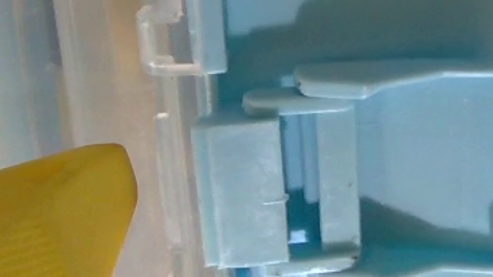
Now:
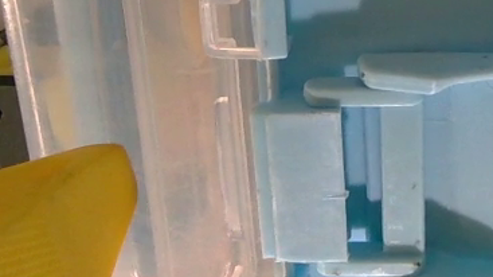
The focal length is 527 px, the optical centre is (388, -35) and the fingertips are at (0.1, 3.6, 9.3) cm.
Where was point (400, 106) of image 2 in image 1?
[335, 112]
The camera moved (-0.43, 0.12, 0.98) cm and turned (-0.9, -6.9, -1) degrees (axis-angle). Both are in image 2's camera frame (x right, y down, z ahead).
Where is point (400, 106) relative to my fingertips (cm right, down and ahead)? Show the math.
Match in image 1: (335, 112)
Lens distortion: small
Corrected for the turn = (335, 112) rotated by (0.9, 6.9, 1) degrees = (396, 102)
Shift in x = 396 - 400 = -4 px, too small to triangulate
Depth by eye ≈ 8.3 cm
Right of the camera = (x - centre x) × depth / focal length = (400 - 388) × 8.3 / 527 = 0.2 cm
Down from the camera = (y - centre y) × depth / focal length = (106 - (-35)) × 8.3 / 527 = 2.2 cm
Offset = (right, down, depth) - fingertips = (0.2, 2.2, 8.3) - (0.1, 3.6, 9.3) = (0.1, -1.4, -1.0) cm
If I closed now, would that point be between the fingertips? maybe
